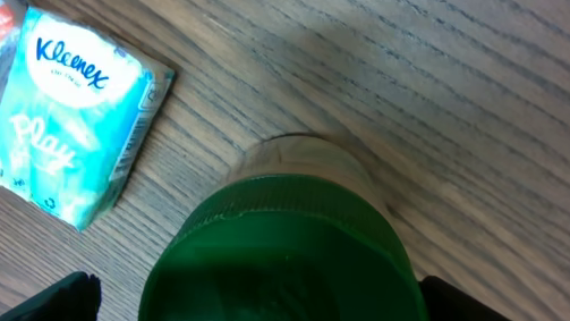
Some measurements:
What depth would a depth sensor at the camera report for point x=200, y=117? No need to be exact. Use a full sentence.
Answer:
Point x=200, y=117 has a depth from the camera of 16 centimeters.
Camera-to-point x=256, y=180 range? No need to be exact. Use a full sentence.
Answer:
From where the picture was taken, point x=256, y=180 is about 9 centimeters away.
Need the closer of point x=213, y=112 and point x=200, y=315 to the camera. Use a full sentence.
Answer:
Comparing point x=213, y=112 and point x=200, y=315, the smaller distance from the camera belongs to point x=200, y=315.
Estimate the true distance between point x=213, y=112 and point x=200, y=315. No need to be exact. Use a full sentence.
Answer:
As the crow flies, point x=213, y=112 to point x=200, y=315 is 9 centimeters.
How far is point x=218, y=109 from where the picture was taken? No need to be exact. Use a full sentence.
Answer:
Point x=218, y=109 sits 15 centimeters from the camera.
